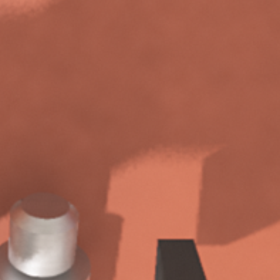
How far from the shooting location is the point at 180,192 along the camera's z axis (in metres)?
0.135

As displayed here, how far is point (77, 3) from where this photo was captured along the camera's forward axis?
114 millimetres

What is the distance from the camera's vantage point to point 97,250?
0.140 meters

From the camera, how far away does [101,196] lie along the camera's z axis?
0.133m

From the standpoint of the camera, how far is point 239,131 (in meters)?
0.130
